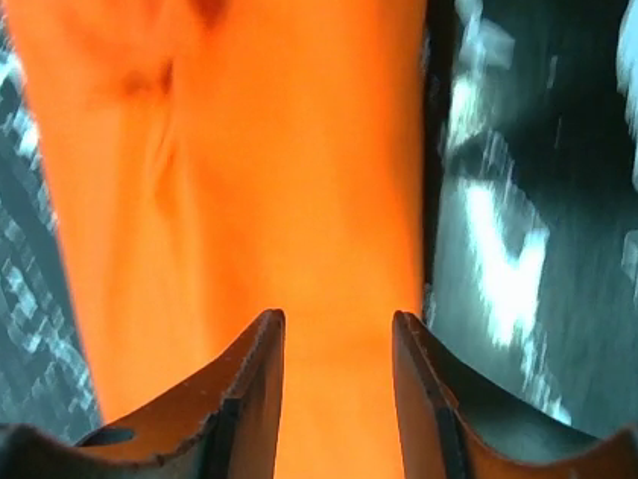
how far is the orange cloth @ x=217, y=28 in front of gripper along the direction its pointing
about 0.094m
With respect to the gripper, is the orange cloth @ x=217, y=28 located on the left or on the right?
left
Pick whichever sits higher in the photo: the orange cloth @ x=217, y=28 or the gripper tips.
the orange cloth @ x=217, y=28
